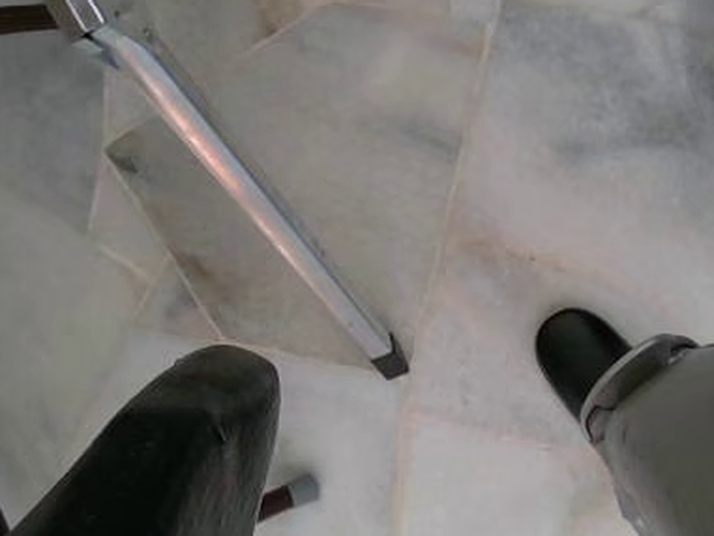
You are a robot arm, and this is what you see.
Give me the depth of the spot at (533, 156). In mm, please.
633
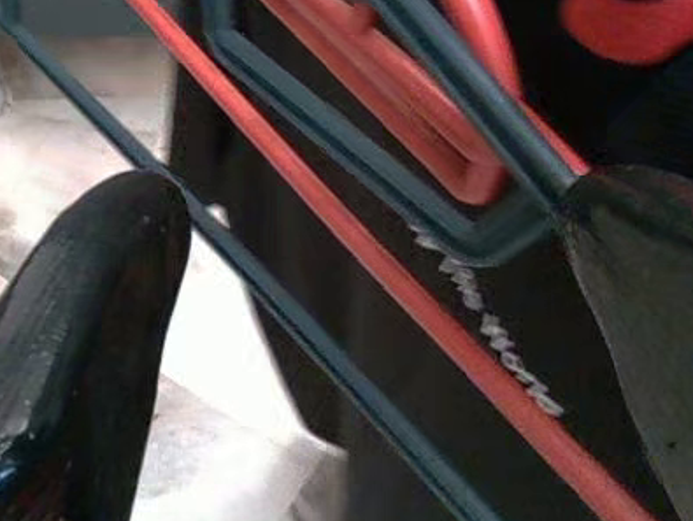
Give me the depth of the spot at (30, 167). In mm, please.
1026
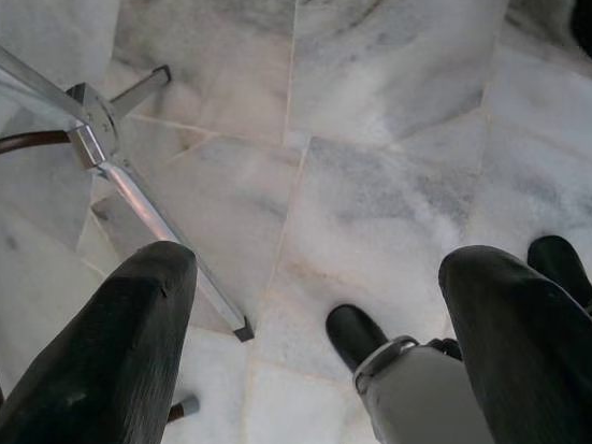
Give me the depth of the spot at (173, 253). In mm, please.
92
